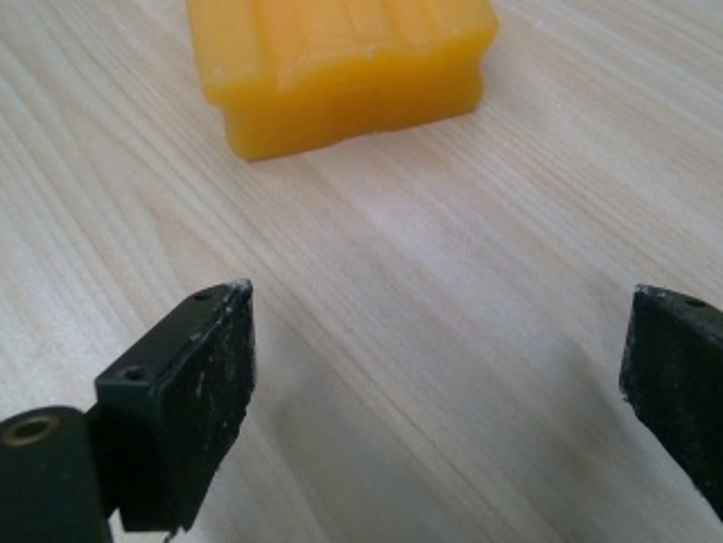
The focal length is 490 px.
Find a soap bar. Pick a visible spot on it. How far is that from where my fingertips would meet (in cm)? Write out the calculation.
Where the fingertips would meet: pixel (428, 299), depth: about 11.2 cm
Soap bar: pixel (326, 71), depth: about 11.0 cm
Ahead = object depth - fingertip depth = 11.0 - 11.2 = -0.2 cm
Right of the fingertips: about -2.3 cm
Down from the fingertips: about -5.1 cm
Straight-line distance = sqrt(ahead^2 + right^2 + down^2) = sqrt((-0.2)^2 + (-2.3)^2 + (-5.1)^2) = 5.6 cm
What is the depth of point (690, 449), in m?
0.074
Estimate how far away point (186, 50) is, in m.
0.153
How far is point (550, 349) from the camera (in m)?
0.113
